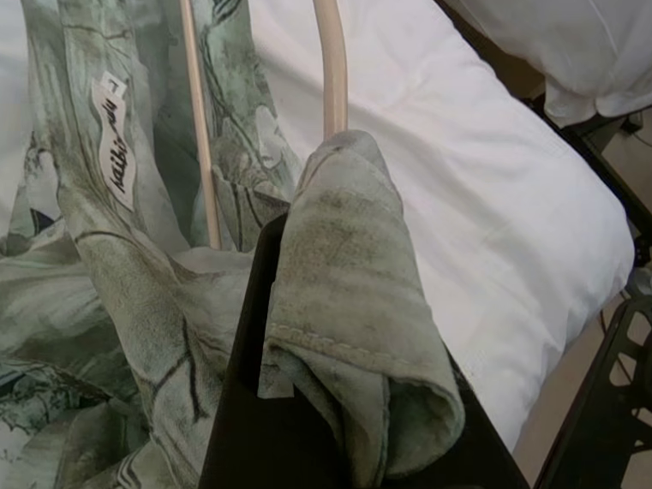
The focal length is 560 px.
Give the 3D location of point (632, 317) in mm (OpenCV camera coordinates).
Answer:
(278, 67, 539)

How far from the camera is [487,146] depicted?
1.623 feet

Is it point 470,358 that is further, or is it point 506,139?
point 506,139

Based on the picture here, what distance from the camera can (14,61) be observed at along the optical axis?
0.35 m

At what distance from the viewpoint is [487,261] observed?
45.6 cm

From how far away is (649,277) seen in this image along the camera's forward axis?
1424 millimetres

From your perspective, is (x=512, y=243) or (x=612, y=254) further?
(x=612, y=254)

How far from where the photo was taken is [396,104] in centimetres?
46.6

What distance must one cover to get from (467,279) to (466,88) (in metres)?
0.18

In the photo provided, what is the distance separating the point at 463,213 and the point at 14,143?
1.089 ft

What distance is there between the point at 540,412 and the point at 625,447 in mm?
65

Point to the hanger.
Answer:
(334, 51)

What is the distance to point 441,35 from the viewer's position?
52.6 cm

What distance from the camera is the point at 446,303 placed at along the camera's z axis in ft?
1.39

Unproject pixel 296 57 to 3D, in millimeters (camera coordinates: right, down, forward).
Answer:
(-24, -144, 432)

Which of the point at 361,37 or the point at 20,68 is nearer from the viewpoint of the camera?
the point at 20,68

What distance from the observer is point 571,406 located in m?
0.48

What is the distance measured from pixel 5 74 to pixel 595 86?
3.234ft
